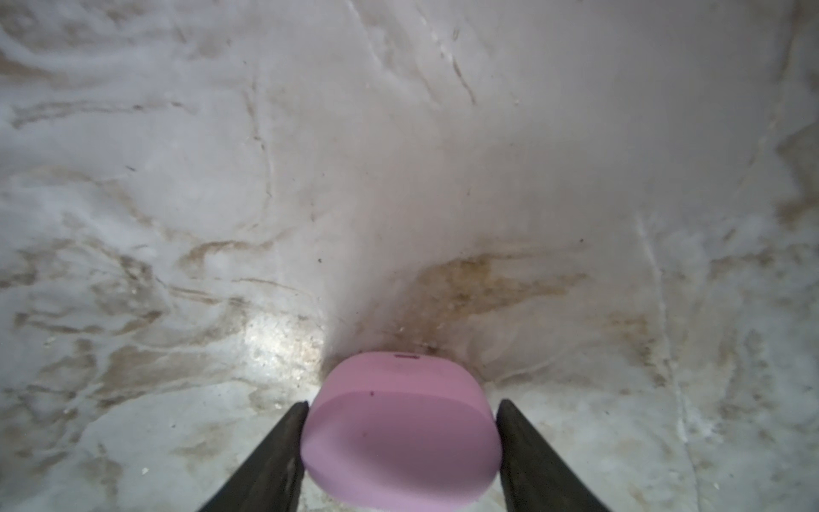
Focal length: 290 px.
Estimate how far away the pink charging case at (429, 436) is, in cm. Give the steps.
Real span: about 5.6 cm
Edge pixels: (306, 421), (500, 445)
Apparent span = sqrt((500 - 306)^2 + (445 - 421)^2) = 195 px
Depth = focal length * real span / apparent span = 290 * 5.6 / 195 = 8.3 cm
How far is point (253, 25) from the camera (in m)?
0.082
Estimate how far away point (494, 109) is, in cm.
8.6
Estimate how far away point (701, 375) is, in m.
0.104
